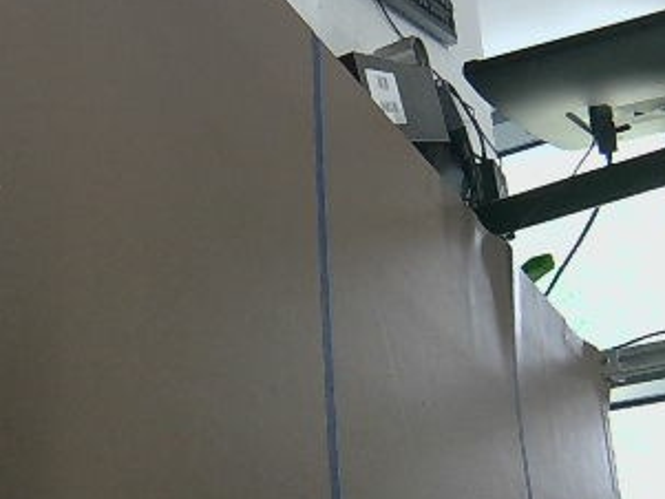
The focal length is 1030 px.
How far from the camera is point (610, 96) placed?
43.04 inches

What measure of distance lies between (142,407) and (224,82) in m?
0.225

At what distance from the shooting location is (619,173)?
115.6cm

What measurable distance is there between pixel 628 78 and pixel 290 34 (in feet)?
1.514

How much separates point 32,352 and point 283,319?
221 millimetres

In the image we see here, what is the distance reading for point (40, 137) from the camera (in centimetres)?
43.0

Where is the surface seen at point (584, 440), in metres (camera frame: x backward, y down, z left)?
(-1.186, 0.218, -0.285)

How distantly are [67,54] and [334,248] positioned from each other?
0.871ft

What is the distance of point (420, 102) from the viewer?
3.499 ft

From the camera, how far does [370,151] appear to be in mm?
788

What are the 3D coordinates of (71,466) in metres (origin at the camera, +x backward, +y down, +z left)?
(-0.392, 0.086, 0.103)

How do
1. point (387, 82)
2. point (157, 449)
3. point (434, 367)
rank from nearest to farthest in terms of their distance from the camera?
1. point (157, 449)
2. point (434, 367)
3. point (387, 82)

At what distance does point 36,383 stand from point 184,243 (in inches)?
5.61

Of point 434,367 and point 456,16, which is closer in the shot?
point 434,367

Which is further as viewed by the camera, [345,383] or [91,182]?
[345,383]

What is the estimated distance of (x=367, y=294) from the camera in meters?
0.714

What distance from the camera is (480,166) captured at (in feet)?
4.440

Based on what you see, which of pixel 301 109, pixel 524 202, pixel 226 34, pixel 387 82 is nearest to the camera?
pixel 226 34

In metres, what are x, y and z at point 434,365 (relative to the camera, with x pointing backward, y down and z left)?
(-0.799, 0.090, -0.078)

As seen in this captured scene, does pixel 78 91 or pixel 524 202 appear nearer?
pixel 78 91

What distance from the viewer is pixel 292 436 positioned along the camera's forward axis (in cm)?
56.4

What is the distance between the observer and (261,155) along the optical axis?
618mm

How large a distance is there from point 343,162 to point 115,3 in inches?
10.05
